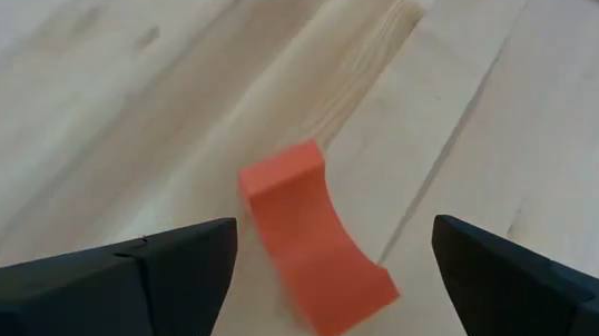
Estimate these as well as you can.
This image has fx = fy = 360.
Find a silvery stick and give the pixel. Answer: Silvery stick not found
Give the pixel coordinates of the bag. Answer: Not in this picture
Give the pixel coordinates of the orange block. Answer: (x=315, y=257)
